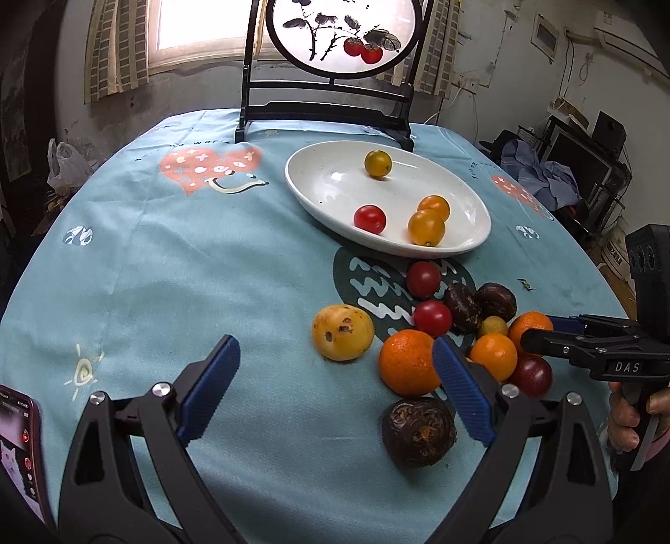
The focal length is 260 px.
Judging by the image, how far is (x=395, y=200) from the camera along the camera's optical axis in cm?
30.9

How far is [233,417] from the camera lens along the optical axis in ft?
0.402

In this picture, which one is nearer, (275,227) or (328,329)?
(328,329)

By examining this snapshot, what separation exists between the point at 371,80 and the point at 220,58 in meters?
0.664

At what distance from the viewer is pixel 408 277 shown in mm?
208

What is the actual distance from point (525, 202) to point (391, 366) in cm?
47.5

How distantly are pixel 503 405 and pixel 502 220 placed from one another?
347mm

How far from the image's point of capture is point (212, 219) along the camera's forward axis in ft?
0.773

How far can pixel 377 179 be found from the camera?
0.343 m

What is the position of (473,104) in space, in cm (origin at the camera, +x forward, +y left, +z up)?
(103.7, -74.5, 86.4)

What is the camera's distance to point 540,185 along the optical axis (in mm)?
821

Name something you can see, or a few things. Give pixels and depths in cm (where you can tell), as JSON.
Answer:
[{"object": "round painted screen", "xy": [335, 38]}, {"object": "white oval plate", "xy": [318, 183], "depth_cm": 30.6}, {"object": "red tomato", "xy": [369, 218], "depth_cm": 23.0}, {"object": "spotted yellow fruit", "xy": [342, 332], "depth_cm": 14.5}, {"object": "phone", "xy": [16, 452]}]

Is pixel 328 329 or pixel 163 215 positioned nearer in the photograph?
pixel 328 329

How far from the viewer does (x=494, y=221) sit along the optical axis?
324 millimetres

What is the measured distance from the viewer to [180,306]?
16.6 centimetres

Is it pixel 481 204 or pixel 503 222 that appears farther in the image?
pixel 503 222

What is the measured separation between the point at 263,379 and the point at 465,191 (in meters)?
0.342

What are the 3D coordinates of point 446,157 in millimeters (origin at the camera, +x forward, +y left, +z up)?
(494, -244, 238)
